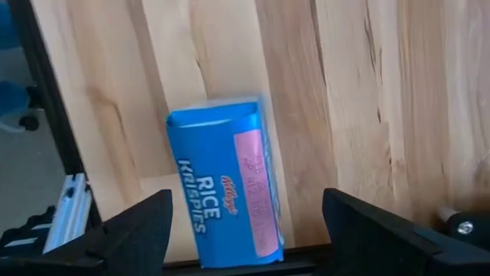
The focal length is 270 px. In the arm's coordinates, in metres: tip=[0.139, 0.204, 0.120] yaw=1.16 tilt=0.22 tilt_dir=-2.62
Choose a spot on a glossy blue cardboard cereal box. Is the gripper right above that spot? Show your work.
Glossy blue cardboard cereal box: pixel (226, 183)
Going straight down, the gripper lands at: (251, 196)
Gap right in the image: about -0.011 m
Gap up in the image: about 0.005 m
Image right, in the arm's axes = (cos(yaw), sin(yaw)) = (cos(1.16), sin(1.16)) = (0.399, 0.917)
Image up, in the arm's axes = (-sin(yaw), cos(yaw)) = (-0.917, 0.399)
Move = gap right * image right + gap up * image up = -0.011 * (0.399, 0.917) + 0.005 * (-0.917, 0.399) = (-0.009, -0.008) m
New position = tip + move = (0.139, 0.204) + (-0.009, -0.008) = (0.130, 0.196) m
Distance to move = sqrt((-0.009)^2 + (-0.008)^2) = 0.012 m
Lined up (within 0.02 m)? 0.012 < 0.02, so yes
